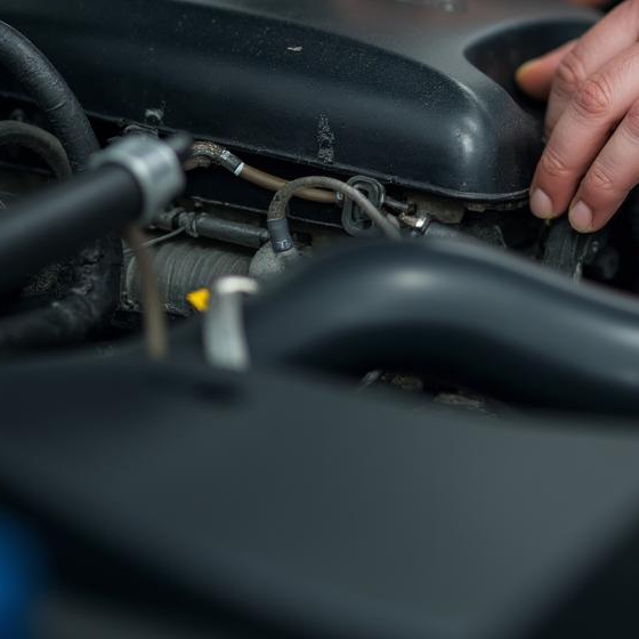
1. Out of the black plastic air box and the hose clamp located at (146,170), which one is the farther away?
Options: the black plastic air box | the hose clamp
the black plastic air box
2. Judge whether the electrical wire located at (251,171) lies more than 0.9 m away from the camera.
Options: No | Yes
Yes
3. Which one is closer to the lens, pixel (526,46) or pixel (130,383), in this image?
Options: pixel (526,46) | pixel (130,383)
pixel (130,383)
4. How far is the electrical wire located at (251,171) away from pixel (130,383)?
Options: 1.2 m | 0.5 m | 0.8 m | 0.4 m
0.4 m
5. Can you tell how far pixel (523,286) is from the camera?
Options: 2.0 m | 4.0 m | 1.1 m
1.1 m
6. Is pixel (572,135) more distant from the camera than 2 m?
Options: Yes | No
No
